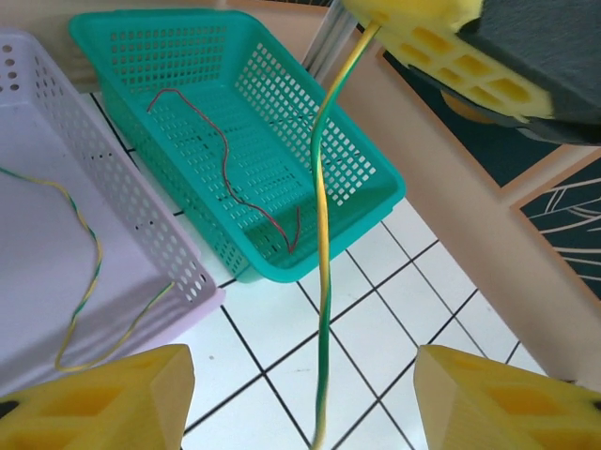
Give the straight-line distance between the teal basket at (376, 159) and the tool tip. 16.6 in.
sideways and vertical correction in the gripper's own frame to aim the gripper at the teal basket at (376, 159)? Right by 3.8 in, down by 2.6 in.
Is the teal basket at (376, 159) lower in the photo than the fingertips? No.
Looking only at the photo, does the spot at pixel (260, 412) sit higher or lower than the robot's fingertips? Lower.
